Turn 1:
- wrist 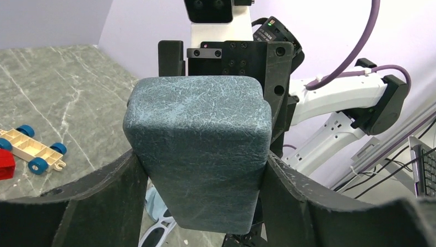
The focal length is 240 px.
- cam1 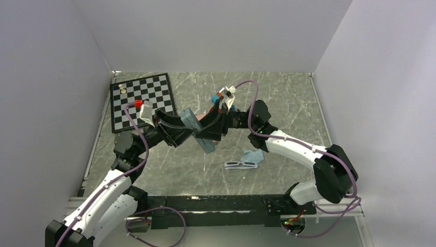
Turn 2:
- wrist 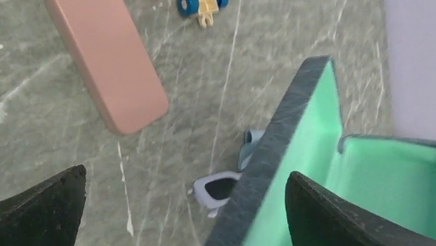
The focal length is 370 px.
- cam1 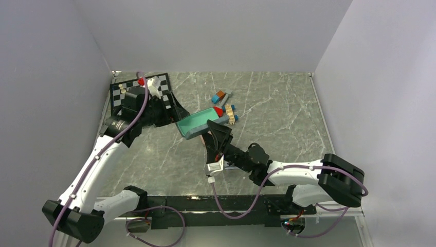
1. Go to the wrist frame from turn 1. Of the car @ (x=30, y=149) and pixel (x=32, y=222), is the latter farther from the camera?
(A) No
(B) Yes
A
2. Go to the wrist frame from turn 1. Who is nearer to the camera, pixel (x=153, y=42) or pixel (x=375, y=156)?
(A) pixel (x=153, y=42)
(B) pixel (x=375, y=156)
B
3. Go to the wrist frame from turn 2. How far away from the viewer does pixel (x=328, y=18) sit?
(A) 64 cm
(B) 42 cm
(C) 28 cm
A
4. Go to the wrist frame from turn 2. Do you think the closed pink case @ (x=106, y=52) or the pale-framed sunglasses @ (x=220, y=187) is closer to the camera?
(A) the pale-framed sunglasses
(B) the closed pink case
B
